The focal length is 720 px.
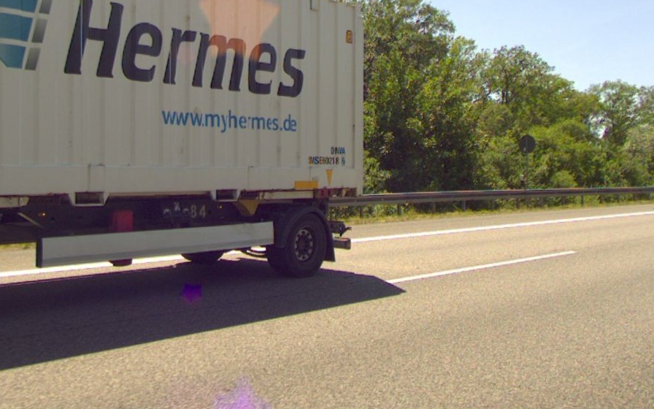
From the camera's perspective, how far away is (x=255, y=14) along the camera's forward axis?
30.1 feet

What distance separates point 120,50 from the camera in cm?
756

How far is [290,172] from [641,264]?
234 inches

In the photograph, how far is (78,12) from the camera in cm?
716

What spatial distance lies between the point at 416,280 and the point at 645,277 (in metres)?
3.21

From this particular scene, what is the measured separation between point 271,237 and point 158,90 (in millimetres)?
2598

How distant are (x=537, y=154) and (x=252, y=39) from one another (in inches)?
1270

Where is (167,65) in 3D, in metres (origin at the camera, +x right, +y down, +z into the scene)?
(-1.79, -1.51, 7.97)

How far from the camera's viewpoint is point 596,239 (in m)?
16.2

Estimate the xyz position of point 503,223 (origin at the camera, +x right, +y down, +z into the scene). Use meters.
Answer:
(4.57, 0.46, 20.78)

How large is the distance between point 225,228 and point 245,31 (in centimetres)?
241

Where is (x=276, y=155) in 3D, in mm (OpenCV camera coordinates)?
(-683, -624, 9568)

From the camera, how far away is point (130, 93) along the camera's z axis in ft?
25.4

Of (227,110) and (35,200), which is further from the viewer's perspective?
(227,110)

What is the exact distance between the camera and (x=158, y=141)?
8.03 meters

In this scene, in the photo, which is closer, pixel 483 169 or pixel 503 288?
pixel 503 288

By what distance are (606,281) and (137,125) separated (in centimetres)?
642

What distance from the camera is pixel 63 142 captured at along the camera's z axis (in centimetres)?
706

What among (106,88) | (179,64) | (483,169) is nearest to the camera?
(106,88)

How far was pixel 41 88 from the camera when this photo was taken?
22.5ft

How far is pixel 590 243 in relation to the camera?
49.9 ft

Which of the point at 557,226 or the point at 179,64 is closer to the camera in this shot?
the point at 179,64

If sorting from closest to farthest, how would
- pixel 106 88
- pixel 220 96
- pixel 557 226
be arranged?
pixel 106 88 < pixel 220 96 < pixel 557 226
